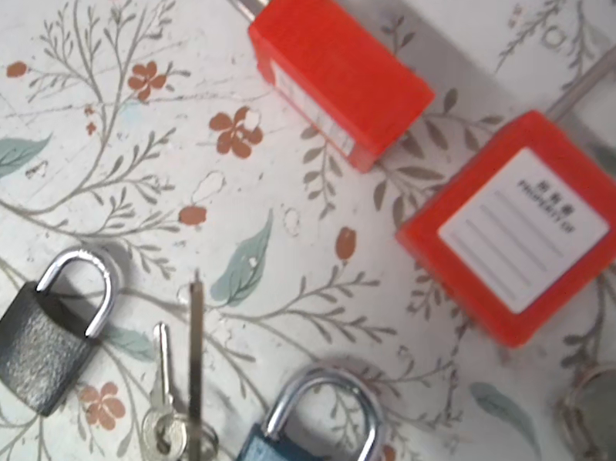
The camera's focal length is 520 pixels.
Q: I'd like the distance from the camera to the spot at pixel <269, 405>. Report lengths in cm.
A: 16.6 centimeters
Q: I'd like the distance from the camera to the spot at pixel <13, 306>. Report lengths in cm.
A: 15.6 centimeters
Q: I'd like the distance from the camera to the spot at pixel <231, 188>. Report lengths in cm.
A: 16.7 centimeters
Q: I'd like the distance from the camera to the spot at pixel <365, 356>. Report lengths in cm.
A: 16.7 centimeters
Q: I'd like the distance from the camera to the spot at pixel <462, 425>. Report lengths in cm.
A: 16.6 centimeters
Q: I'd like the distance from the camera to the spot at pixel <582, 100>. Report lengths in cm.
A: 16.7 centimeters
